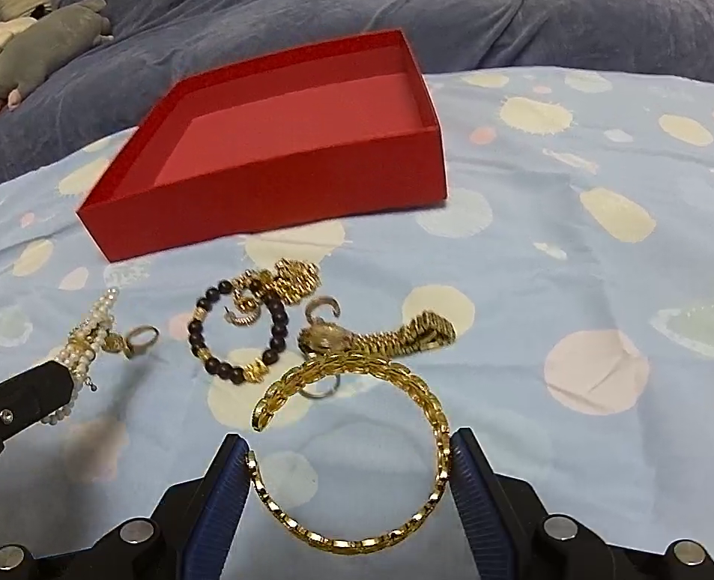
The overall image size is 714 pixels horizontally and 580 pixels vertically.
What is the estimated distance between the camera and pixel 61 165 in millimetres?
460

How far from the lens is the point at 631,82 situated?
375 mm

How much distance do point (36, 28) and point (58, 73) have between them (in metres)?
0.196

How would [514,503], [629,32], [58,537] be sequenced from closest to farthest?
1. [514,503]
2. [58,537]
3. [629,32]

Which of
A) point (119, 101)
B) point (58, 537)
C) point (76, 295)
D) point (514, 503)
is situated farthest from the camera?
point (119, 101)

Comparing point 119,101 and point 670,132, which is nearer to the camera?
point 670,132

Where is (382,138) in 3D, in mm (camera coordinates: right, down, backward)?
(14, -82, -241)

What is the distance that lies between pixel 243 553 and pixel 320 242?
17.6cm

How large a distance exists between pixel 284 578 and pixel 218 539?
81 millimetres

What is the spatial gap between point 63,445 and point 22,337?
0.385 ft

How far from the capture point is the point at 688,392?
160 millimetres

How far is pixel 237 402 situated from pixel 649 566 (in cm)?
17.8

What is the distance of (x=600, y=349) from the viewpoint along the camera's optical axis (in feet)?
0.610

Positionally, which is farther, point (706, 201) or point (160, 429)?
point (706, 201)

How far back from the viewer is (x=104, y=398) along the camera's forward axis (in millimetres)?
215

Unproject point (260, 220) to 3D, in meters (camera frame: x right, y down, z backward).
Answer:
(-0.060, -0.043, -0.280)

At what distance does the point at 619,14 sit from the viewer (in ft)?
2.229

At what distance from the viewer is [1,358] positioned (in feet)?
0.826

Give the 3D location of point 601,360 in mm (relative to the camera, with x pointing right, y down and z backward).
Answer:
(108, 30, -182)

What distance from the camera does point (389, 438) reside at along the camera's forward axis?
6.94 inches

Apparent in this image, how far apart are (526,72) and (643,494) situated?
0.414 m

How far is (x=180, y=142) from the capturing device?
1.394 feet

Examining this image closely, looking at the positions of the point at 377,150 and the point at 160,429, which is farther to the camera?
the point at 377,150
